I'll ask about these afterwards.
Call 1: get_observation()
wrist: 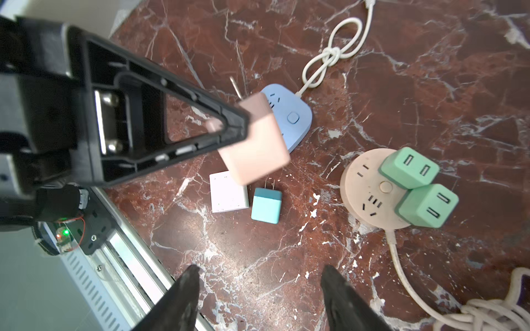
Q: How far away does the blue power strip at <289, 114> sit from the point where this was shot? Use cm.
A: Looks like 28.9 centimetres.
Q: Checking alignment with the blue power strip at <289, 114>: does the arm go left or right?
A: For the blue power strip at <289, 114>, it's right.
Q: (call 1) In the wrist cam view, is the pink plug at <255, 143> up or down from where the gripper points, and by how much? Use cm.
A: Move 4.7 centimetres up.
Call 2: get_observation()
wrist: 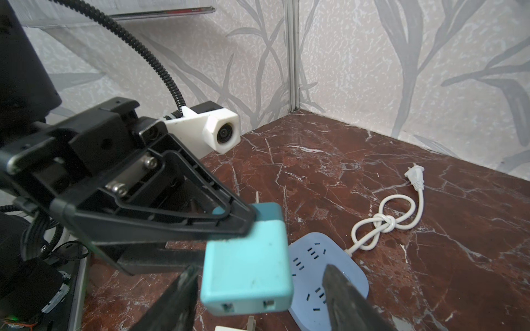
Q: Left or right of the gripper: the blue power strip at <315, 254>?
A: Going by the photo, right.
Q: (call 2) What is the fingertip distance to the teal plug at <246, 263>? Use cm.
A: It's 1.5 centimetres.
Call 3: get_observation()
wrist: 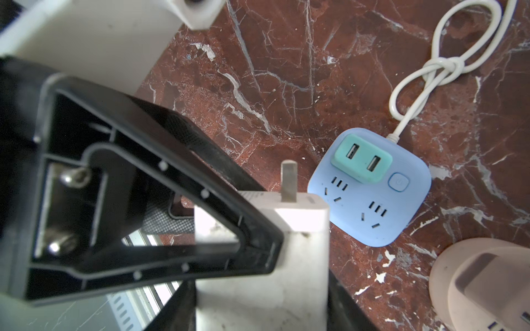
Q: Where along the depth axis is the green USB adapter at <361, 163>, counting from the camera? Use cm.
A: Approximately 15.4 centimetres.
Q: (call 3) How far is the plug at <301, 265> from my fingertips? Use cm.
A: Estimated at 3.4 centimetres.
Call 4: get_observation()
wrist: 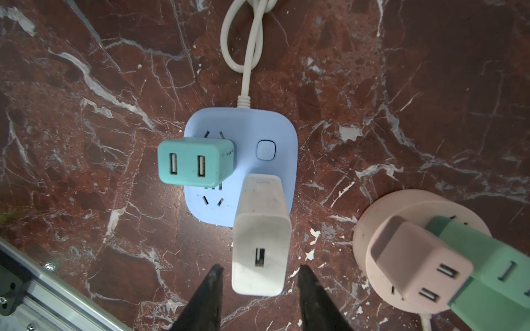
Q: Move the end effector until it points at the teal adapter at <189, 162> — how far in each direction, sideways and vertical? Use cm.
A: Correction is 4.0 centimetres to the left and 3.9 centimetres up.
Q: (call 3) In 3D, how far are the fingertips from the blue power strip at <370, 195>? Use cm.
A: 15.3 centimetres.
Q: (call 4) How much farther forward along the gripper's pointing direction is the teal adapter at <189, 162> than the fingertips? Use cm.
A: Around 4.1 centimetres forward.
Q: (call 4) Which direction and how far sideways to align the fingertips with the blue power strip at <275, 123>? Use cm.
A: Looks like 1.6 centimetres to the right.
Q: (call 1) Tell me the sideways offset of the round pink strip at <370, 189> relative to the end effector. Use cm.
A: Just about 15.3 centimetres to the right.
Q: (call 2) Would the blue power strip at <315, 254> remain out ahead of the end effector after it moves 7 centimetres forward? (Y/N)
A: Y
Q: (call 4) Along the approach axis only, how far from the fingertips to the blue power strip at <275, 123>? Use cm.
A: Around 8.7 centimetres to go.
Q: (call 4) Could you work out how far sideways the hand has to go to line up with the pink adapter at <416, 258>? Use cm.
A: That's 10.3 centimetres to the right.
